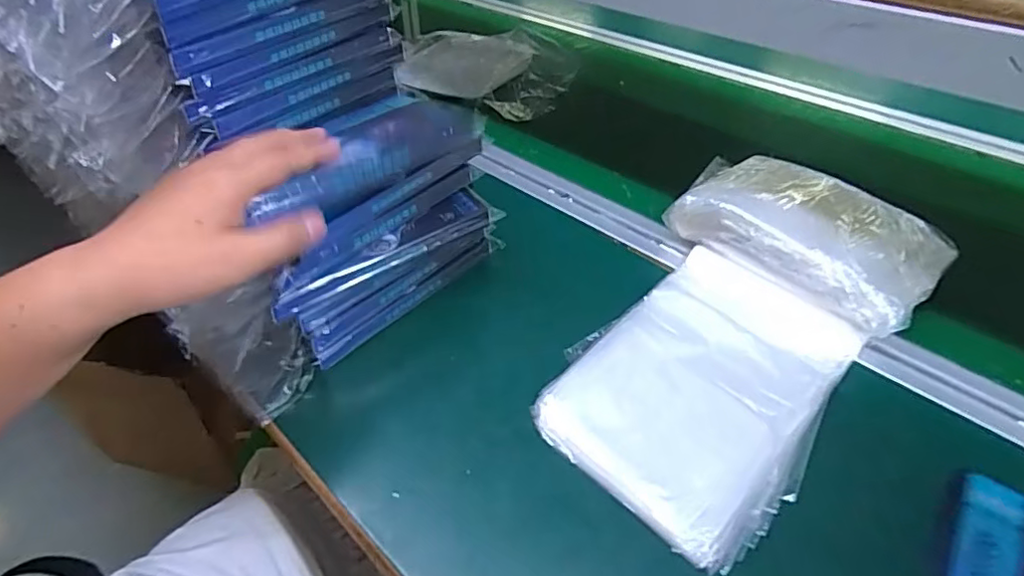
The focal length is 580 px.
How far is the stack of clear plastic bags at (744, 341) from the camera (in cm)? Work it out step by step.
Edges: (846, 181), (623, 506)
Real span ≈ 27.4 cm
Span in the image = √((846 − 623)² + (506 − 181)²) = 394 px
Depth = focal length × real span ÷ span in the image = 580 × 27.4 ÷ 394 = 40.3 cm
